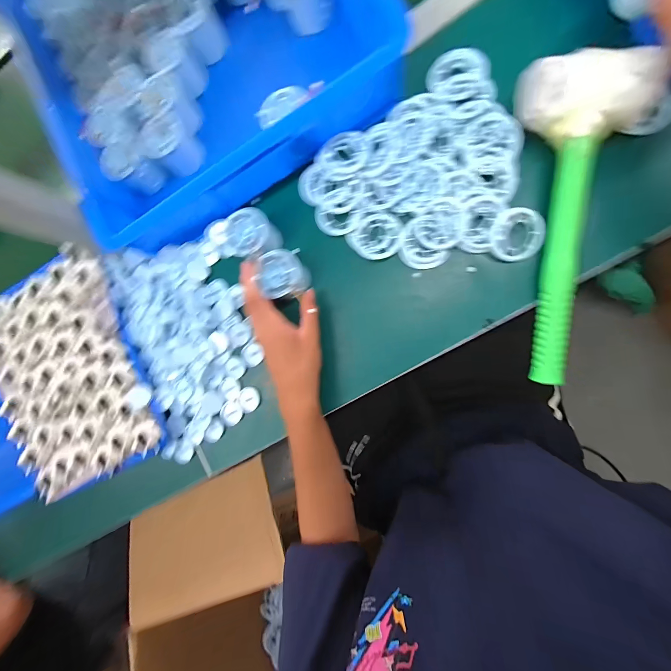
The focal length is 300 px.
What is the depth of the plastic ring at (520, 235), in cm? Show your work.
Endpoints: (488, 235), (545, 235)
Real size ≈ 6.5 cm
Apparent size = 545 - 488 = 57 px
Distance from the camera = focal length × real size / apparent size = 300 × 6.5 / 57 = 34.2 cm
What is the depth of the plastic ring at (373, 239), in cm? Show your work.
Endpoints: (345, 236), (400, 236)
Real size ≈ 7.0 cm
Apparent size = 400 - 345 = 55 px
Distance from the camera = focal length × real size / apparent size = 300 × 7.0 / 55 = 38.2 cm
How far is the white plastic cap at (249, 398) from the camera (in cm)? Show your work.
Endpoints: (249, 386), (249, 413)
Real size ≈ 3.8 cm
Apparent size = 413 - 386 = 27 px
Distance from the camera = focal length × real size / apparent size = 300 × 3.8 / 27 = 42.2 cm
